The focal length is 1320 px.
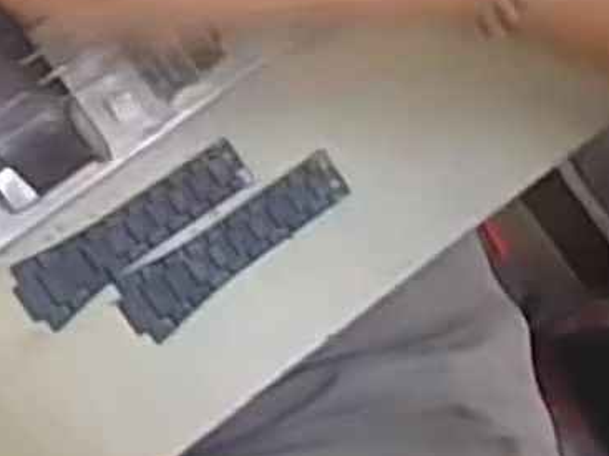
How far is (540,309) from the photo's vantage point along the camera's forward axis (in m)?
1.085

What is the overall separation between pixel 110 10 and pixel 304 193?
0.133 meters

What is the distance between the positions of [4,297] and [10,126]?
5.7cm

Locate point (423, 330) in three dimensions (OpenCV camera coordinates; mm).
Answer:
(56, 48, 622)

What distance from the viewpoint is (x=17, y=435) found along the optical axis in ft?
1.384

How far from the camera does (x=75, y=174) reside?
1.371 ft

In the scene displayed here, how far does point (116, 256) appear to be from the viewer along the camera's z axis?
430mm

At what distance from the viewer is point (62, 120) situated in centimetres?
41.2

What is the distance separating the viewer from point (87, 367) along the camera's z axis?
0.428 meters

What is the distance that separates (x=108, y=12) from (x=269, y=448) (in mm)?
295

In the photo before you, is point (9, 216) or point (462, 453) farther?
point (462, 453)

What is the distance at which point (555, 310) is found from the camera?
1075 mm

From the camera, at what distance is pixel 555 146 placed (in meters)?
0.455

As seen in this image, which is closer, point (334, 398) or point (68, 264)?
point (68, 264)

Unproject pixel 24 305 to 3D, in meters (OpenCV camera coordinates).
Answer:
(-0.091, 0.025, 0.425)

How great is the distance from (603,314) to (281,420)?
0.515m

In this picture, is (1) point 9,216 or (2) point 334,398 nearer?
(1) point 9,216

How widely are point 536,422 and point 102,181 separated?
0.326 meters

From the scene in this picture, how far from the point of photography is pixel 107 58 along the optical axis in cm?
42.4

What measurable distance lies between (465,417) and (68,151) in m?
0.271

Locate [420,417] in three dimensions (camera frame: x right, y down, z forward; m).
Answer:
(0.053, 0.086, 0.601)
